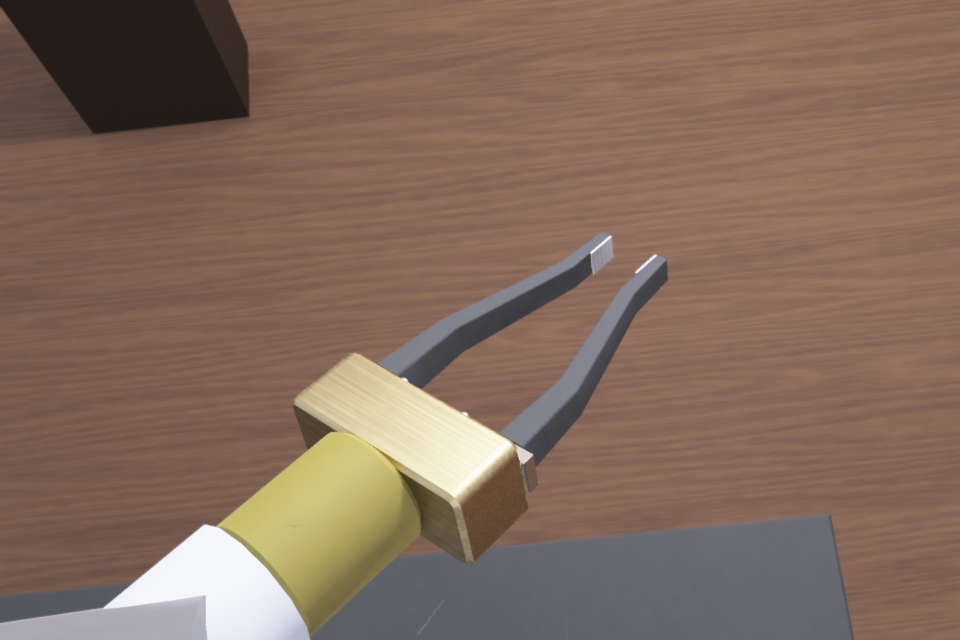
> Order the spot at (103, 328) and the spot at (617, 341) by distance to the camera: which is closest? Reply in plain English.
the spot at (617, 341)
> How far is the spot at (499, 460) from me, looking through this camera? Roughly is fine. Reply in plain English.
Roughly 0.5 m.
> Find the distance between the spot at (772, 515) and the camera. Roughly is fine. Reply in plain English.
Approximately 1.6 m.
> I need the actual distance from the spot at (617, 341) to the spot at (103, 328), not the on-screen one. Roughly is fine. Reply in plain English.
That's roughly 1.3 m.
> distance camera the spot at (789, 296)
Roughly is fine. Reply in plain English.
I'd estimate 1.7 m.
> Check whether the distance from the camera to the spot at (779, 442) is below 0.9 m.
No
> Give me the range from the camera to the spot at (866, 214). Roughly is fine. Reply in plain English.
Roughly 1.7 m.
